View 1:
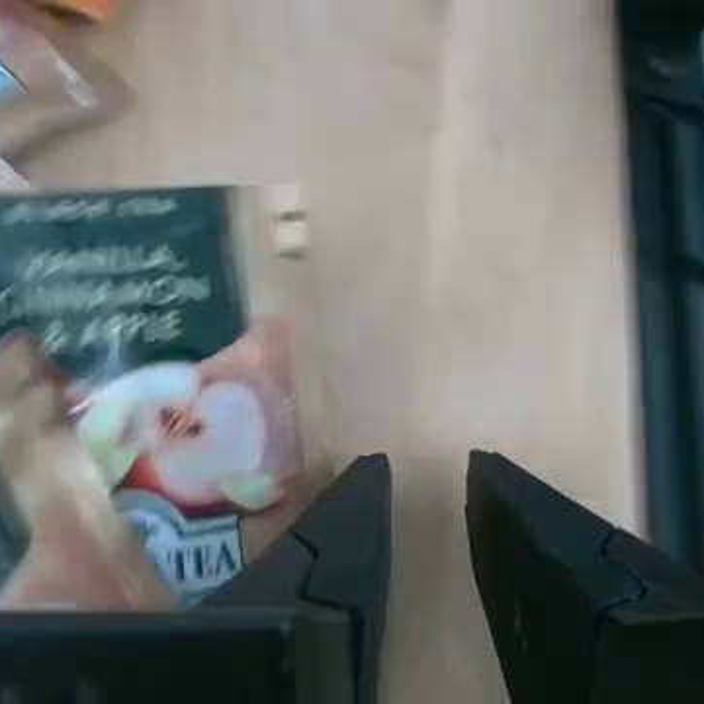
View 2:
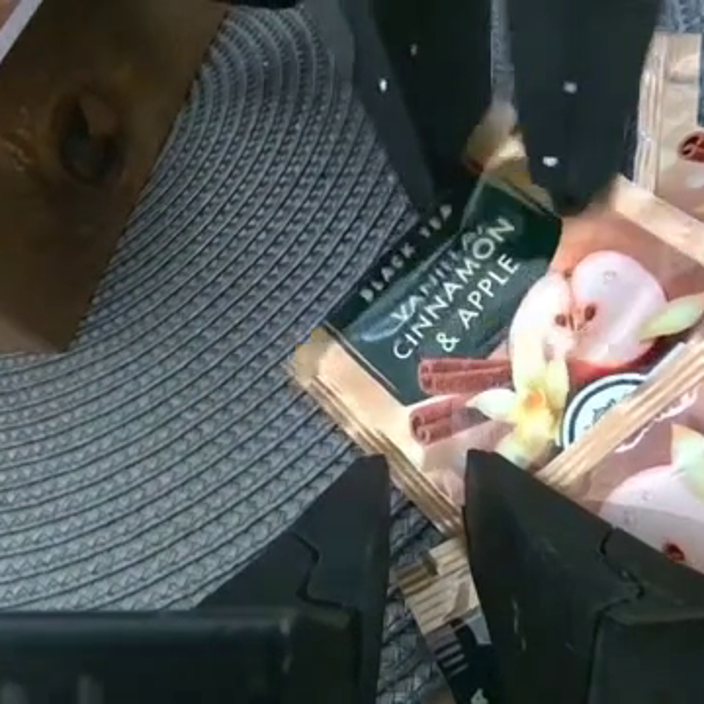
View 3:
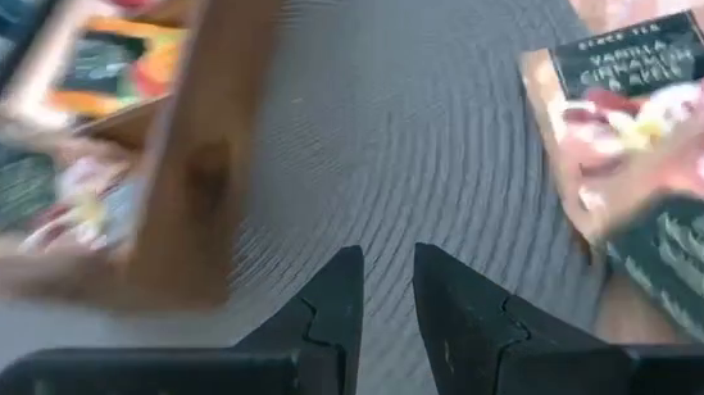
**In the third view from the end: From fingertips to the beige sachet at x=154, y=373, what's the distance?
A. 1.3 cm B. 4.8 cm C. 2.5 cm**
B

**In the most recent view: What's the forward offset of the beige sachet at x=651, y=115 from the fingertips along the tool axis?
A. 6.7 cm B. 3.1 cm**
B

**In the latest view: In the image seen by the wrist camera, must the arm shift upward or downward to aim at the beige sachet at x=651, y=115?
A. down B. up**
B

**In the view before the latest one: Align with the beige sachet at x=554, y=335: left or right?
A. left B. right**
B

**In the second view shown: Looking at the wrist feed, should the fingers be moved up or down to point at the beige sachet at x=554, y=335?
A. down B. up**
B

